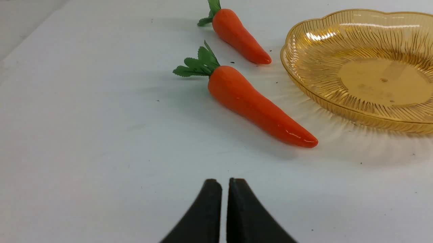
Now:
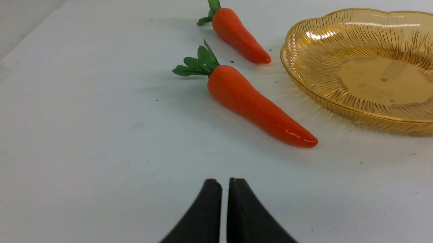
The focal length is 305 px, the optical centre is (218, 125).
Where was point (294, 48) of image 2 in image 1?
[294, 49]
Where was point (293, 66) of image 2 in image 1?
[293, 67]
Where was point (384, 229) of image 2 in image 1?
[383, 229]
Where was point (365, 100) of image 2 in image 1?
[365, 101]
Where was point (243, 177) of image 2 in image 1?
[242, 177]
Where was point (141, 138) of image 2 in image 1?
[142, 139]
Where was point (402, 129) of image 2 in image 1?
[402, 129]
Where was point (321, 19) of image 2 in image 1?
[321, 20]
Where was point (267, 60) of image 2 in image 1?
[267, 60]
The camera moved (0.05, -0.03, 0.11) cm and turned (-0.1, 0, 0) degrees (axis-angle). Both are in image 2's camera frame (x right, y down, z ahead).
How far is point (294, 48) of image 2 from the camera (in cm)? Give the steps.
Match in image 1: (294, 49)
Lens distortion: small
With the camera's turn undone = (294, 49) rotated by (0.1, 0, 0) degrees = (294, 48)
Parallax in x = 294 - 294 = 0 px, too small to triangulate
Depth ≈ 39.8 cm
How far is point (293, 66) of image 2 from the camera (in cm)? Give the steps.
Match in image 1: (293, 67)
Lens distortion: small
With the camera's turn undone = (293, 67) rotated by (0.1, 0, 0) degrees = (293, 66)
Parallax in x = 293 - 293 = 0 px, too small to triangulate
Depth ≈ 38.4 cm
